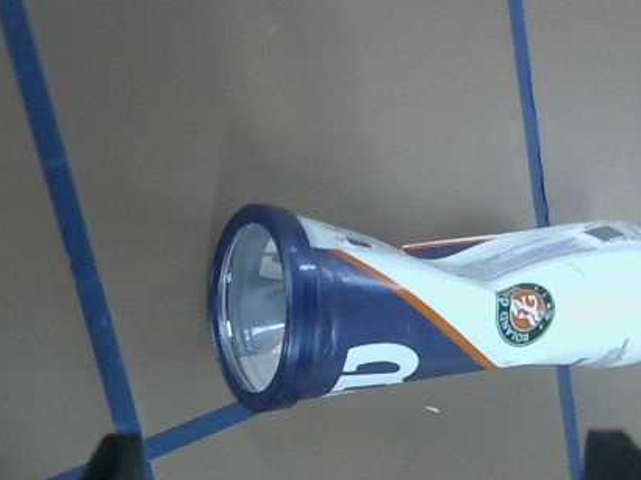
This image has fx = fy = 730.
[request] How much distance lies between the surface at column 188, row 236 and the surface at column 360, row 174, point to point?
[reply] approximately 0.088 meters
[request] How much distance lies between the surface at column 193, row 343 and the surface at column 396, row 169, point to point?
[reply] approximately 0.126 meters
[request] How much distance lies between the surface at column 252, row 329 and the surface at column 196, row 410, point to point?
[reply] approximately 0.051 meters
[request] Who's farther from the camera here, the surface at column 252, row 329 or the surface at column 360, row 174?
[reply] the surface at column 360, row 174
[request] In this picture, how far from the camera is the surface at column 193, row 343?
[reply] approximately 0.306 meters
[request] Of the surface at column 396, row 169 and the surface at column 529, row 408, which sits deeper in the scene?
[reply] the surface at column 529, row 408
